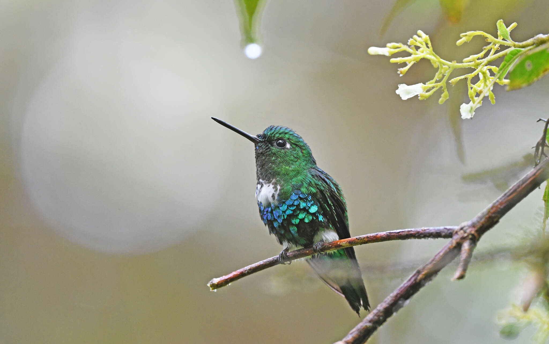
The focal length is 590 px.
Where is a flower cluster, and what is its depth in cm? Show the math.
Pixel: (447, 68)
Opposite edges: (371, 54), (532, 46)
Span in pixels = sqrt((532 - 371)^2 + (54 - 46)^2) = 161 px
Actual span: about 5.4 cm
Distance from the camera = focal length * actual span / span in pixels = 590 * 5.4 / 161 = 19.8 cm
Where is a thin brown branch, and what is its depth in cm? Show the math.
Pixel: (337, 245)
Opposite edges: (210, 283), (455, 225)
Span in pixels = sqrt((455 - 210)^2 + (283 - 225)^2) = 252 px
Actual span: about 8.4 cm
Distance from the camera = focal length * actual span / span in pixels = 590 * 8.4 / 252 = 19.7 cm
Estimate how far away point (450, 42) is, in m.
0.23
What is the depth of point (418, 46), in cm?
20.6
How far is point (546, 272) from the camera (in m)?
0.18
